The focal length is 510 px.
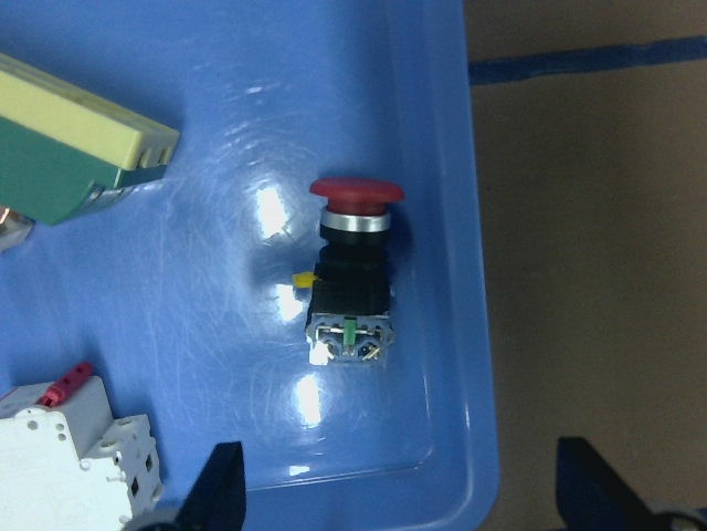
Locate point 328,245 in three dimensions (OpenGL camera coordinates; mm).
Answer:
(-11, 9, -211)

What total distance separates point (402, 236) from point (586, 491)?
13.3 centimetres

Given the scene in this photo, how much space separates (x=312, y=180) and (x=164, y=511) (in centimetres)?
17.0

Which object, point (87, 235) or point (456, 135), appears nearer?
point (456, 135)

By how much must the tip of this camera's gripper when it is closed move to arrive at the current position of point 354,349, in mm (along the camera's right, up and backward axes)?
(-13, 23, -56)

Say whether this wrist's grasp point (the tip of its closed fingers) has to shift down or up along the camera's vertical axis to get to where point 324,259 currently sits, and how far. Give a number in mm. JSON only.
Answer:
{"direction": "up", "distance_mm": 61}

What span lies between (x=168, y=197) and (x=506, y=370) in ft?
0.587

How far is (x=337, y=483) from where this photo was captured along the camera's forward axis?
25.7cm

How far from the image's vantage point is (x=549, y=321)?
9.76 inches

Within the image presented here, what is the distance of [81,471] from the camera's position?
0.213m

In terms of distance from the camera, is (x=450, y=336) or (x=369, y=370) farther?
(x=369, y=370)

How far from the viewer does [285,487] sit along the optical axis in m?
0.258

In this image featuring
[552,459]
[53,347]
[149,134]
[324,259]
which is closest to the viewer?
[149,134]

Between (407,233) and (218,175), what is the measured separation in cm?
8.8

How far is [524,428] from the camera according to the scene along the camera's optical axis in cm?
25.9

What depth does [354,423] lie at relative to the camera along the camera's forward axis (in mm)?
253

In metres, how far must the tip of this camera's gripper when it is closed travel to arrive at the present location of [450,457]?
0.093

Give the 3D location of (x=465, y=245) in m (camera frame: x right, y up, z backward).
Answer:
(0.044, 0.009, -0.207)

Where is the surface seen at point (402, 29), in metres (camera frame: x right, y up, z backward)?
(0.019, 0.097, -0.208)

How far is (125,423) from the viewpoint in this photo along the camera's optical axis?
24.2 cm

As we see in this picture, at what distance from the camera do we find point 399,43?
0.213m

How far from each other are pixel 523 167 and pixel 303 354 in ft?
0.439

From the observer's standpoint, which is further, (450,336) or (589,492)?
(450,336)

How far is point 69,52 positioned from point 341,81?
0.114 m

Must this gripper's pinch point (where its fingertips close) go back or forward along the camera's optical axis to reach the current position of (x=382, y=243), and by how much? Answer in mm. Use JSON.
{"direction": "forward", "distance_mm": 48}

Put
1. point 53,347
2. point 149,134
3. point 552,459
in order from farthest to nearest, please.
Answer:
point 552,459, point 53,347, point 149,134

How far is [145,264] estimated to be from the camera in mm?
233
